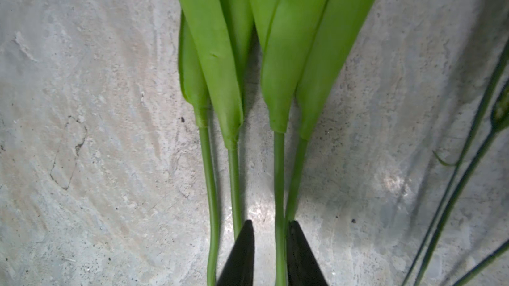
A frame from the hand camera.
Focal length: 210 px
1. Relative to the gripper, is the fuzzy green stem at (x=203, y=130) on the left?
yep
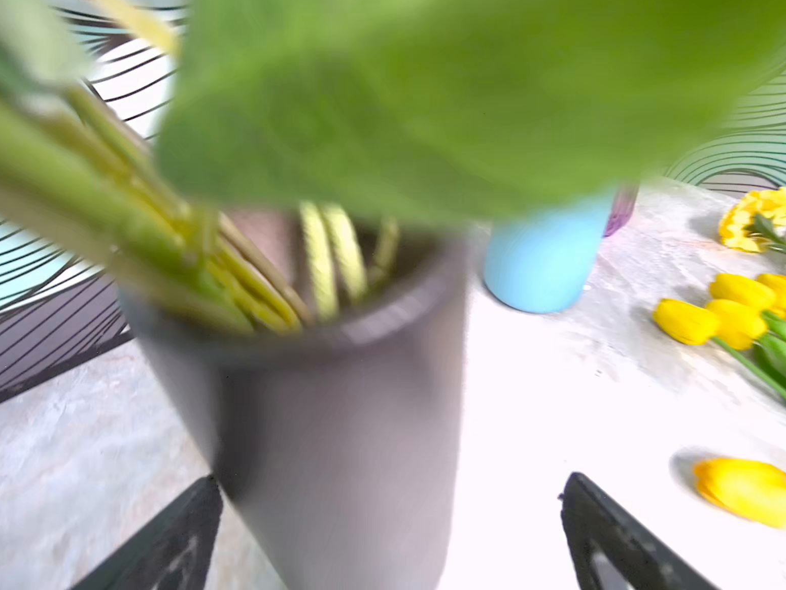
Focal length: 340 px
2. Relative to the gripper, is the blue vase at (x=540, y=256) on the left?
nope
